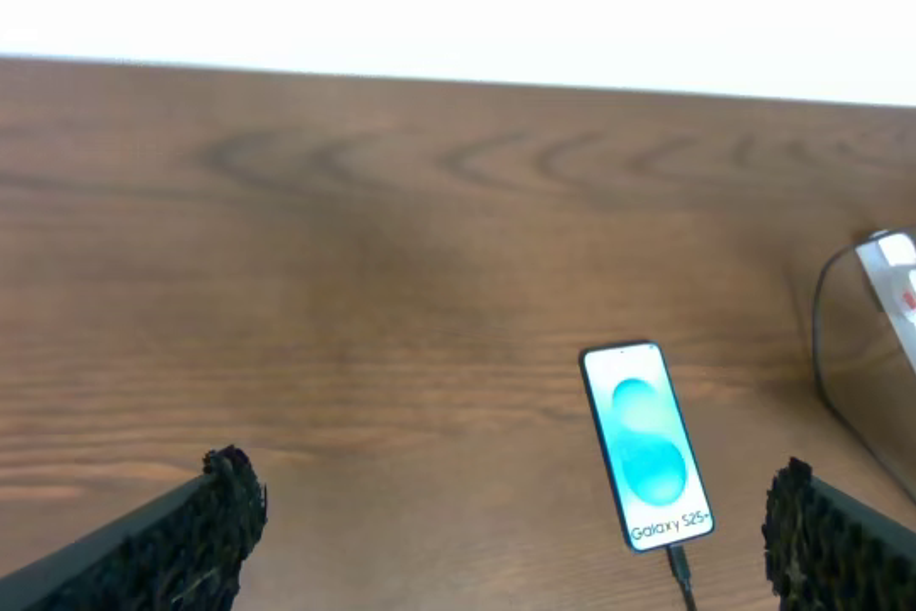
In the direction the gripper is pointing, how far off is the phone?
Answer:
Around 10.0 in to go.
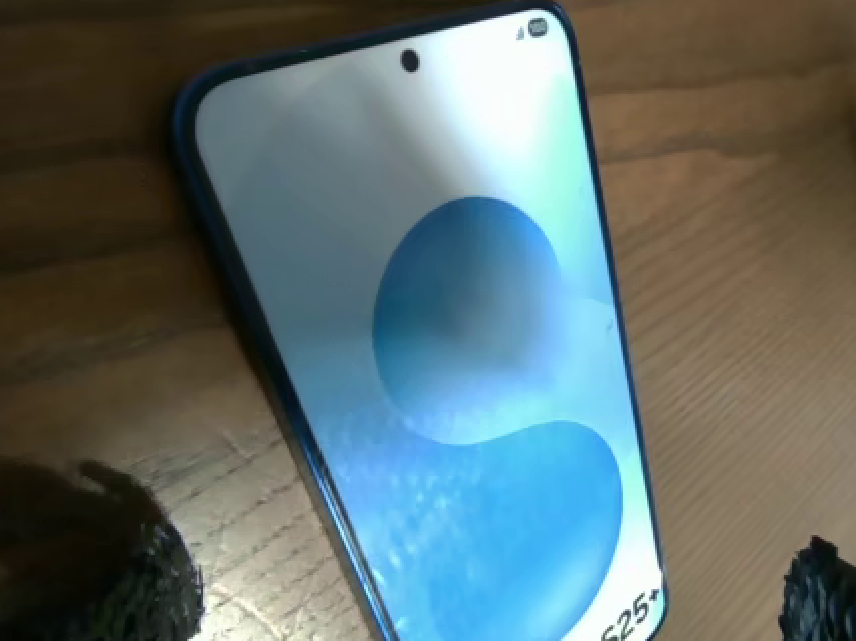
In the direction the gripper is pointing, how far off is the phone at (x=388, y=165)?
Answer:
Around 1.4 in to go.
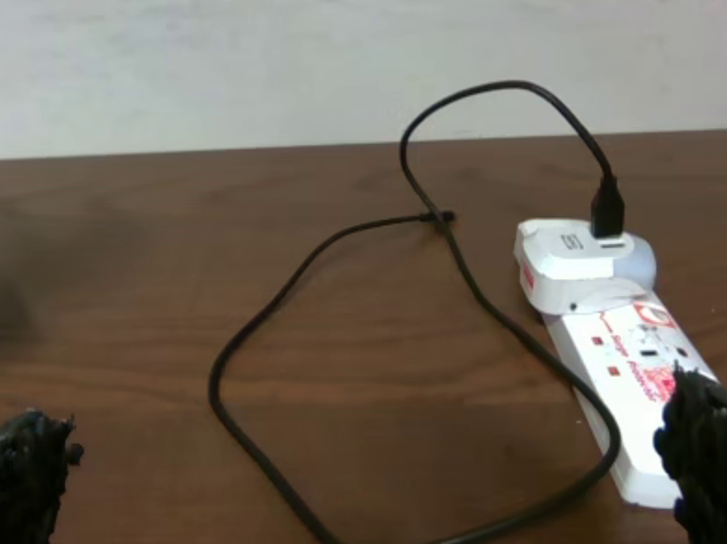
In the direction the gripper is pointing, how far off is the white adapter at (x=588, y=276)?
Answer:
Around 8.4 in to go.
